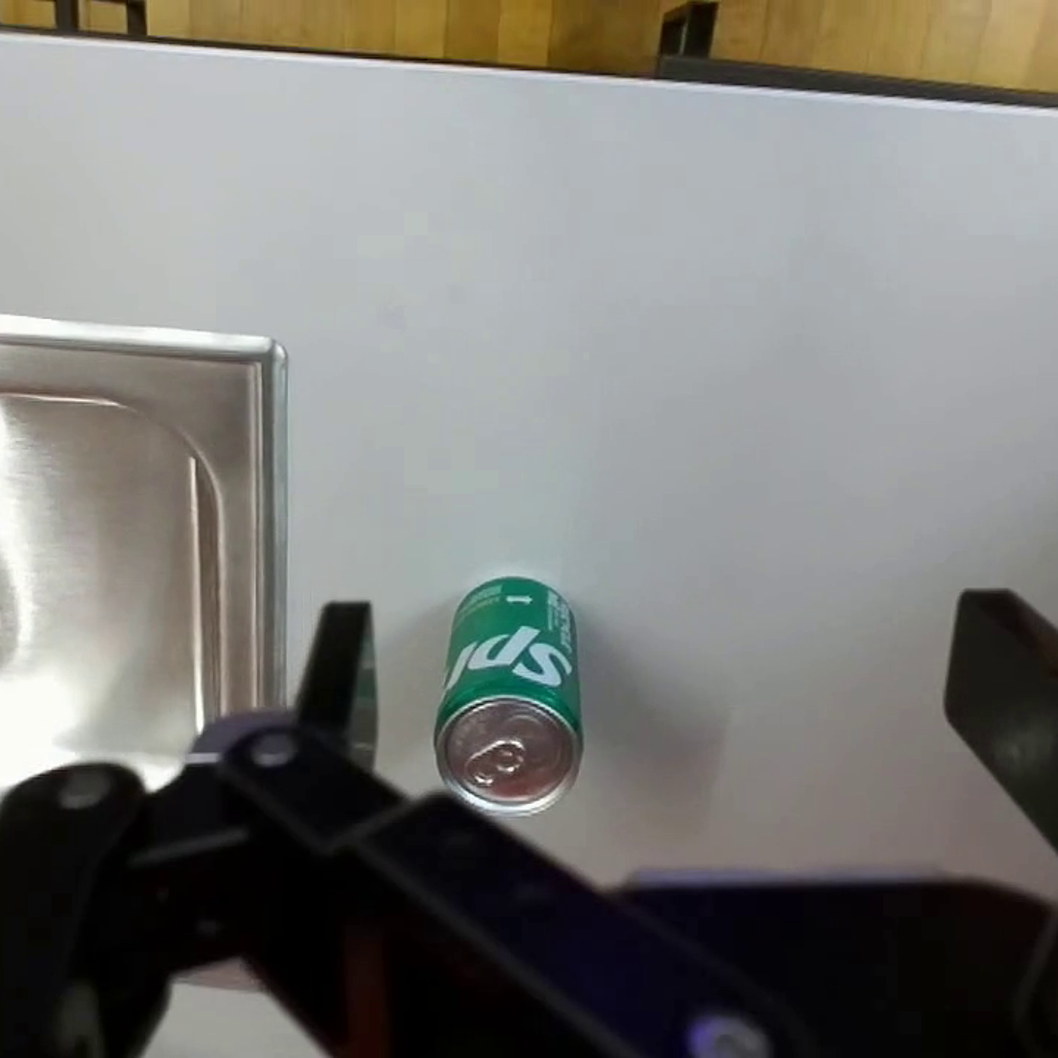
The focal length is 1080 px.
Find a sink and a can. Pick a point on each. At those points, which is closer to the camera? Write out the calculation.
Sink: at (97, 485), depth: about 53.6 cm
Can: at (515, 692), depth: about 42.2 cm
Comparison: 42.2 < 53.6
Closer to the camera: can
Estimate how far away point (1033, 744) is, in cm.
13.9
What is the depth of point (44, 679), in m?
0.595
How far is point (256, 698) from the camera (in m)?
0.522
